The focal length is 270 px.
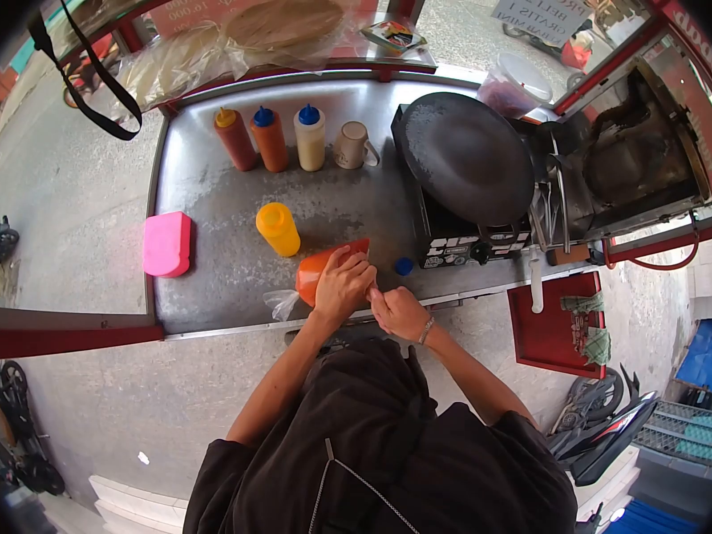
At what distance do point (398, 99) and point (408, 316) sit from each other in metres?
0.68

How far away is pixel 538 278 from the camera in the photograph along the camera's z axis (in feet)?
2.00

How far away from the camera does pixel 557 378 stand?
146.5 centimetres

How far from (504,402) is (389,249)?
0.40m

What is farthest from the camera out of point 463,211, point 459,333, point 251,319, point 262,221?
point 459,333

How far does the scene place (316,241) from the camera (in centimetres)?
59.7

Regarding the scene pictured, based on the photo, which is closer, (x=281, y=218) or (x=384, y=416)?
(x=384, y=416)

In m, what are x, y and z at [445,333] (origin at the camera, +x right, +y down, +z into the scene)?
(0.141, 0.104, 0.408)

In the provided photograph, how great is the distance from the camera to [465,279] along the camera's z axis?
0.63 meters

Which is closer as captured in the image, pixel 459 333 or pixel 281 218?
pixel 281 218

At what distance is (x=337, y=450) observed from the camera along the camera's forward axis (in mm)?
228

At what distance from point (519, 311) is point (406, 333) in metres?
1.13

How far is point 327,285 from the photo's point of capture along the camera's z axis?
1.526 feet

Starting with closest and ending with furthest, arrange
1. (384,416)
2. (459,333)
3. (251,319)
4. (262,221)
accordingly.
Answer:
(384,416) → (262,221) → (251,319) → (459,333)

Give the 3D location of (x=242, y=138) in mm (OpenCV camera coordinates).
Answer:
(-240, -272, 497)

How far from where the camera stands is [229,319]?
1.803 ft

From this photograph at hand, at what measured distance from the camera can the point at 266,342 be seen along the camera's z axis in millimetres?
1501

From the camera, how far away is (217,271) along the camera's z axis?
1.850ft

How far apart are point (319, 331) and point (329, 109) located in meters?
0.59

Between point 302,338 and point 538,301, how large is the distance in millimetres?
592

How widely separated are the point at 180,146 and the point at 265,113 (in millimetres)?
364

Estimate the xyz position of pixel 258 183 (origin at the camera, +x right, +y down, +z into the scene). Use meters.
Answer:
(-0.230, -0.197, 0.598)

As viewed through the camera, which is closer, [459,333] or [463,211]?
[463,211]
